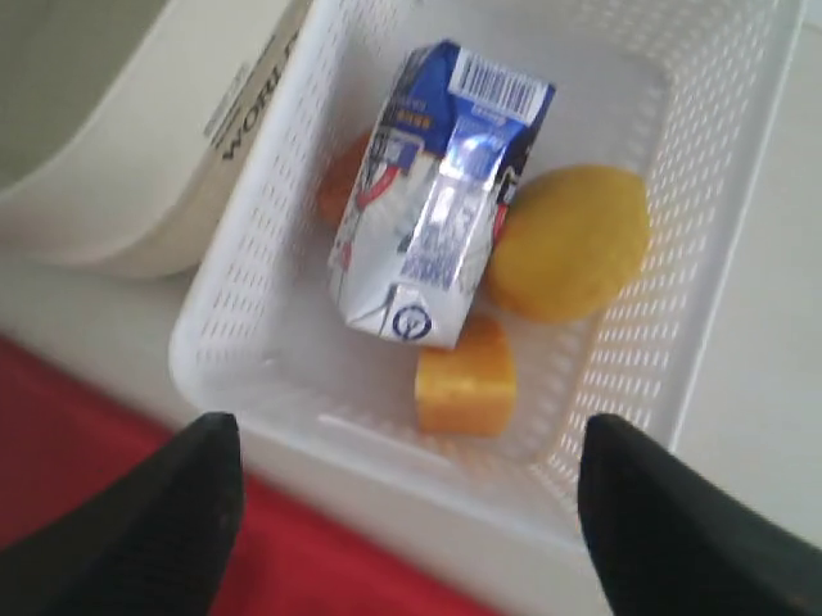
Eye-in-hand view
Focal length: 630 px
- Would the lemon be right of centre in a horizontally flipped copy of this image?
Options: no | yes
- no
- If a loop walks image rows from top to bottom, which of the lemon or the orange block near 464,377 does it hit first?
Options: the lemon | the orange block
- the lemon
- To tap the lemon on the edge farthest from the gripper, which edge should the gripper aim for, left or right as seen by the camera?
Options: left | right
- right
